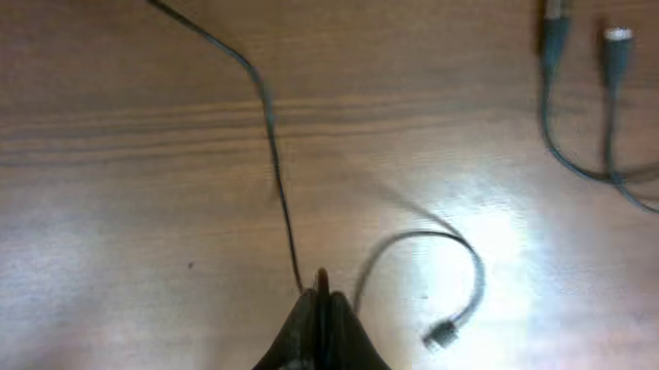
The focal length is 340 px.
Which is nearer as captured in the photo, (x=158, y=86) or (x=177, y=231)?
(x=158, y=86)

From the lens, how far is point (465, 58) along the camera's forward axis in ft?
0.751

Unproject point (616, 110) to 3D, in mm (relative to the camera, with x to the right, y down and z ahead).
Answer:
(213, -54, 244)

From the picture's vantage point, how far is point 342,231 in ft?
0.901

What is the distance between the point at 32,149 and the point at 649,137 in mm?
463

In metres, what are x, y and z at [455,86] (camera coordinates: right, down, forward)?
(0.091, -0.069, 0.236)

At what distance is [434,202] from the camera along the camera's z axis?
267 mm

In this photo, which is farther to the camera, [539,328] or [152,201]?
[539,328]

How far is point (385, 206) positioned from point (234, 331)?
0.184 m

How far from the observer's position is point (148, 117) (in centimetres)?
23.9

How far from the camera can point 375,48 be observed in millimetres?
226

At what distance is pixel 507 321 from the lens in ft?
1.024

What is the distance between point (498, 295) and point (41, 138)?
39.4 cm

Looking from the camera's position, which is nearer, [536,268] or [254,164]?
[254,164]

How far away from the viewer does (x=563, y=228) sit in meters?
0.278

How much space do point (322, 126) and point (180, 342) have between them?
0.245 meters

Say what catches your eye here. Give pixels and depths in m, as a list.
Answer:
- small plug [441, 334]: 0.316 m

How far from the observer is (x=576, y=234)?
0.281m
